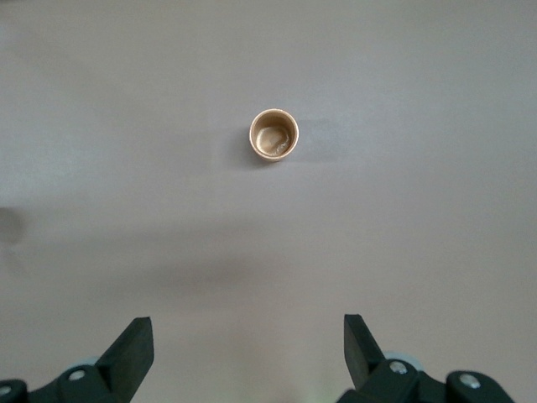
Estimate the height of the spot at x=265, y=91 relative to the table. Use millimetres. 0 mm
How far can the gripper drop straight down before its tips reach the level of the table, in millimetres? 500 mm
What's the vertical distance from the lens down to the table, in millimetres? 657 mm
